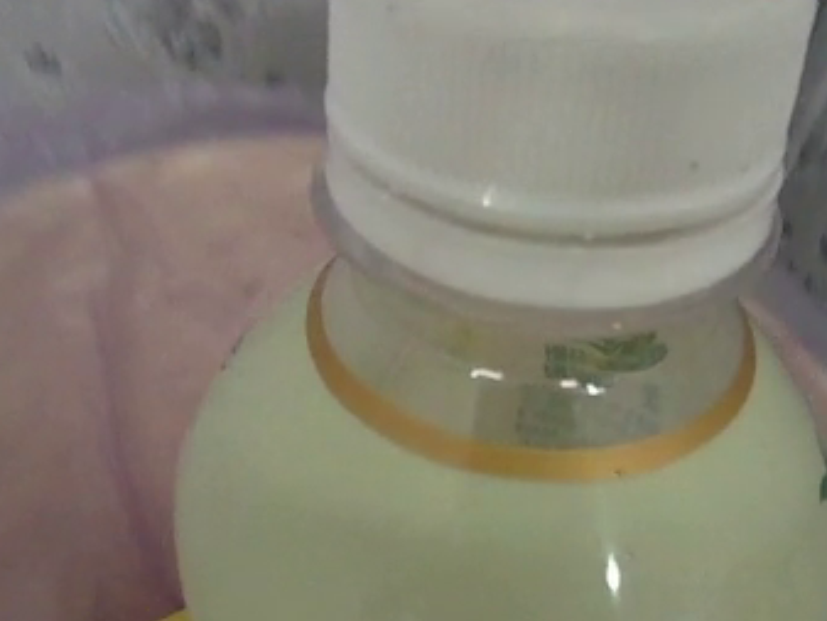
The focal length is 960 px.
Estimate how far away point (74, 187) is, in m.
0.226
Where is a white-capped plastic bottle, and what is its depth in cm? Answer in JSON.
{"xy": [506, 497], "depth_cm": 5.8}
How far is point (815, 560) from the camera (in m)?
0.066
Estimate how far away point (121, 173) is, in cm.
23.0
